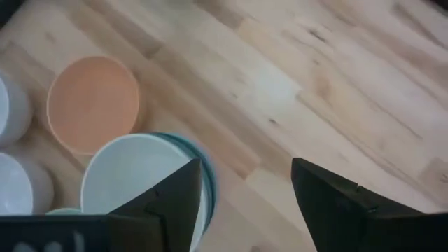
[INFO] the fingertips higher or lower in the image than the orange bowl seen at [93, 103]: Lower
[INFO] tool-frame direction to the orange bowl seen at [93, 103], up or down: Down
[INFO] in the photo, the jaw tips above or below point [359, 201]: Above
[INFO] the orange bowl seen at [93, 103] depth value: 15.3 inches
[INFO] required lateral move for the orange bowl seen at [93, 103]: Left
